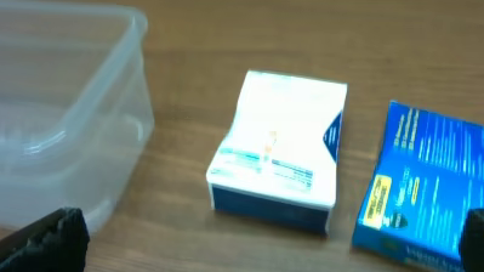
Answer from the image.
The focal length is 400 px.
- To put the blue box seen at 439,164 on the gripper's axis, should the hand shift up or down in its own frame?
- Down.
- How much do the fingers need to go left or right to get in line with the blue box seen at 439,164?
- 11.1 cm right.
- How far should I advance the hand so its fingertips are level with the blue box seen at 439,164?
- 14.0 cm.
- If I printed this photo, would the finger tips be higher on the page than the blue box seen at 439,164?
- No.
